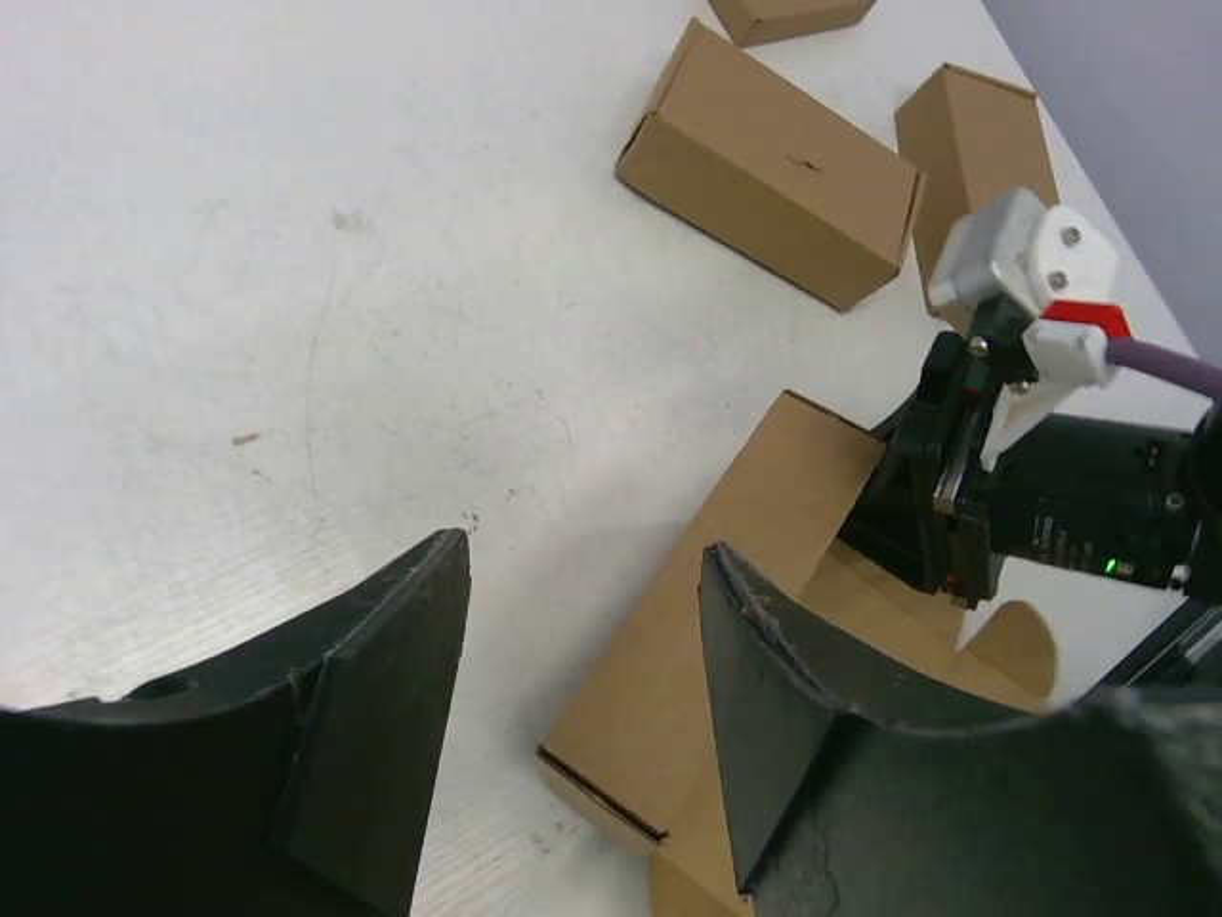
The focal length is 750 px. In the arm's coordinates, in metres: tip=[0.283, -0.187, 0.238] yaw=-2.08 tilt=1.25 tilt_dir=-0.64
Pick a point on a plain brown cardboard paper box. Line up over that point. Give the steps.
Plain brown cardboard paper box: at (631, 755)
Spot straight below the gripper: (426, 654)
Error right in the image ≈ 0.054 m
Error up in the image ≈ -0.041 m
Image right, in the arm's axes = (cos(yaw), sin(yaw)) = (cos(-2.08), sin(-2.08)) = (-0.487, -0.873)
Image up, in the arm's axes = (-sin(yaw), cos(yaw)) = (0.873, -0.487)
Move = error right * image right + error up * image up = 0.054 * (-0.487, -0.873) + (-0.041) * (0.873, -0.487) = (-0.062, -0.027) m
Goal = tip + move = (0.283, -0.187) + (-0.062, -0.027) = (0.221, -0.214) m
Length of the move = sqrt((-0.062)^2 + (-0.027)^2) = 0.068 m
Already lined up (within 0.02 m)? 0.068 >= 0.02, so no
